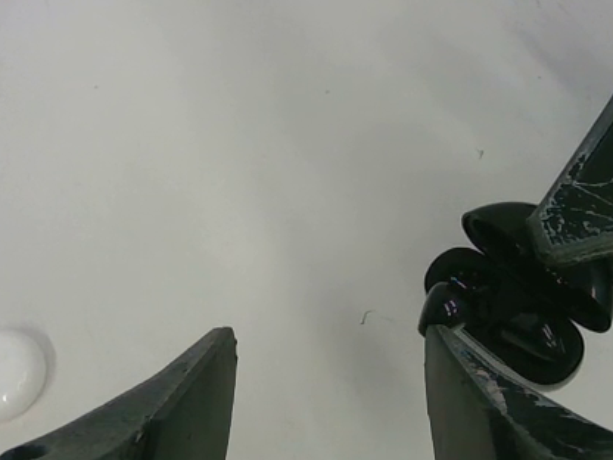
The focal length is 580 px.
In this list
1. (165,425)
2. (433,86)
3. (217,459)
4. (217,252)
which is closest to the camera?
(165,425)

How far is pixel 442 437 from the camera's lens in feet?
0.387

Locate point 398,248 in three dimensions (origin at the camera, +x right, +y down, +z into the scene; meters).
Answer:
(0.053, 0.011, 0.325)

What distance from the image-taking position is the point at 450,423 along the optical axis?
10.9cm

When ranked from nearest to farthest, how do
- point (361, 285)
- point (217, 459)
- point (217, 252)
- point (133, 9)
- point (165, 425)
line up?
point (165, 425), point (217, 459), point (361, 285), point (217, 252), point (133, 9)

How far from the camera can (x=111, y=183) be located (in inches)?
14.51

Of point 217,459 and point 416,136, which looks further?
point 416,136

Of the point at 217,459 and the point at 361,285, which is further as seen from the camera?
the point at 361,285

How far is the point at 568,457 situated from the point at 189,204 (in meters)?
0.309

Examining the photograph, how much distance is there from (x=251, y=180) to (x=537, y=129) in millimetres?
179

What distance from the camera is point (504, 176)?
1.108ft

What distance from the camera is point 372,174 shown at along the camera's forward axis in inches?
13.74

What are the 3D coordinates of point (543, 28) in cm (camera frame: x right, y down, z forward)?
(16.0, -13.5, 38.6)

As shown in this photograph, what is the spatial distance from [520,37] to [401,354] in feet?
0.764

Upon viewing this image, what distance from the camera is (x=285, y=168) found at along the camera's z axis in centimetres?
35.8

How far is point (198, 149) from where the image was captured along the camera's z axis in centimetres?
37.3

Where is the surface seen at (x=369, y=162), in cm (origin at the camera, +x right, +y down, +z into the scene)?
(3.9, -4.1, 35.3)

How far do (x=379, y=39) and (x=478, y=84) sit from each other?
0.076 m

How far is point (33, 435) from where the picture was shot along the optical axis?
30.1 cm

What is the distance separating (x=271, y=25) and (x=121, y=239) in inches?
7.24

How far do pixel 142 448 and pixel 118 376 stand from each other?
251 millimetres

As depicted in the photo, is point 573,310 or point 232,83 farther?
point 232,83

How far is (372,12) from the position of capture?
0.409 m
